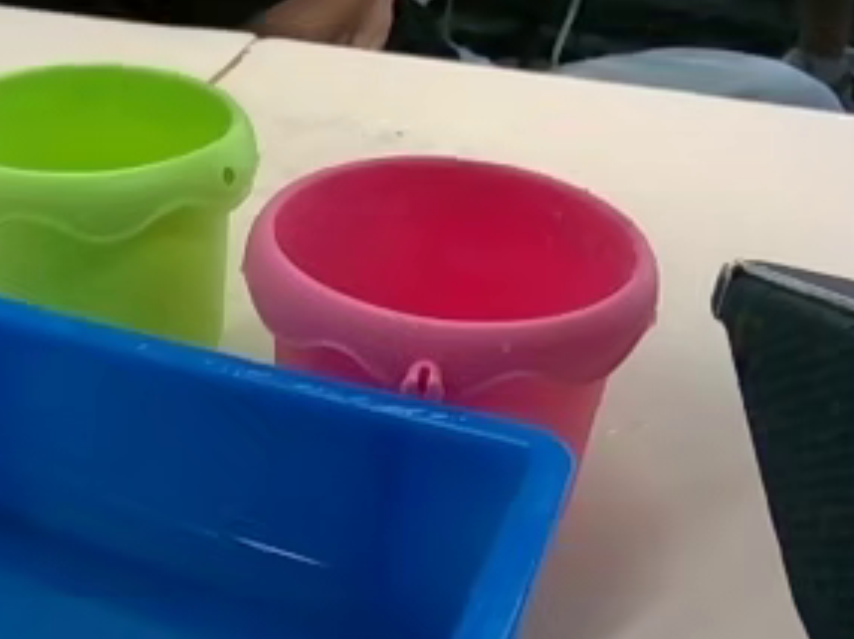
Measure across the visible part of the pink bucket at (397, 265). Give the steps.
True span ≈ 10.5 cm
Edges: (256, 222), (639, 339)
Apparent span = sqrt((639 - 256)^2 + (339 - 222)^2) = 400 px
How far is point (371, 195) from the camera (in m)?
0.355
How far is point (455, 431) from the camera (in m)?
0.262
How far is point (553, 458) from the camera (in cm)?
25.4
